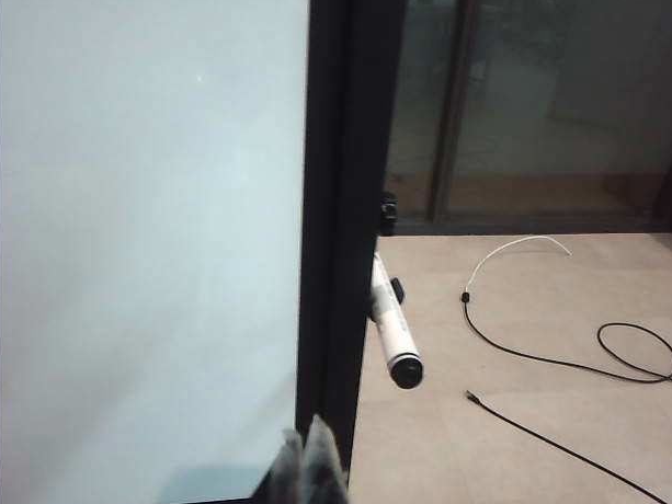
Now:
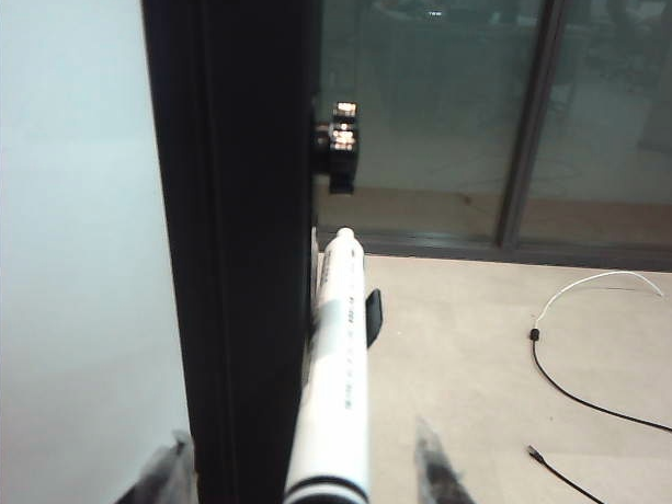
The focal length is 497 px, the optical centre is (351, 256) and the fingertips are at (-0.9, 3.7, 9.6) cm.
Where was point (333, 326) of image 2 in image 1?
[385, 298]
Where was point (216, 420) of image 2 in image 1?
[316, 351]
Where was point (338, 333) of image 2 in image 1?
[388, 300]
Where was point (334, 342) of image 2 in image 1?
[389, 304]
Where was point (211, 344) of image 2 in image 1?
[320, 311]
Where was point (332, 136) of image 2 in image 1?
[385, 211]
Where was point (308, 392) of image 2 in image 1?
[384, 326]
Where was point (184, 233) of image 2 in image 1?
[314, 259]
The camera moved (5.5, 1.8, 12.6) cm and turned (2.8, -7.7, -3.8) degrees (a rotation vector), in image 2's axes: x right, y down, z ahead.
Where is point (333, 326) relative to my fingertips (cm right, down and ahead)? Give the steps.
Match in image 1: (385, 298)
Lens distortion: small
Corrected for the turn = (385, 298) rotated by (-2.8, 7.7, 3.8) degrees = (450, 328)
Parallax in x = 450 - 333 = 117 px
Pixels from centre = 450 - 351 = 99 px
Depth = (focal length · move right - pixels from centre · move ahead) / parallax = (497 · 5.5 - 99 · 12.6) / 117 = (2733.5 - 1247.4) / 117 = 1486.1 / 117 = 12.7 cm
Right of the camera = (x - centre x) · depth / focal length = (333 - 351) · 12.7 / 497 = -0.5 cm
Down from the camera = (y - centre y) · depth / focal length = (326 - 256) · 12.7 / 497 = 1.8 cm
Offset = (right, down, depth) - fingertips = (-0.5, 1.8, 12.7) - (-0.9, 3.7, 9.6) = (0.4, -1.9, 3.1) cm
Between the fingers? no
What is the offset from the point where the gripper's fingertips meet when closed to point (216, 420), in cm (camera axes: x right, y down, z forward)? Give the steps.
Match in image 1: (316, 351)
Lens distortion: small
Corrected for the turn = (316, 351) rotated by (-2.8, 7.7, 3.8) degrees = (376, 376)
Parallax in x = 376 - 216 = 160 px
Pixels from centre = 376 - 351 = 25 px
Depth = (focal length · move right - pixels from centre · move ahead) / parallax = (497 · 5.5 - 25 · 12.6) / 160 = (2733.5 - 315) / 160 = 2418.5 / 160 = 15.1 cm
Right of the camera = (x - centre x) · depth / focal length = (216 - 351) · 15.1 / 497 = -4.1 cm
Down from the camera = (y - centre y) · depth / focal length = (420 - 256) · 15.1 / 497 = 5.0 cm
Offset = (right, down, depth) - fingertips = (-4.1, 5.0, 15.1) - (-0.9, 3.7, 9.6) = (-3.2, 1.3, 5.5) cm
Between the fingers? no
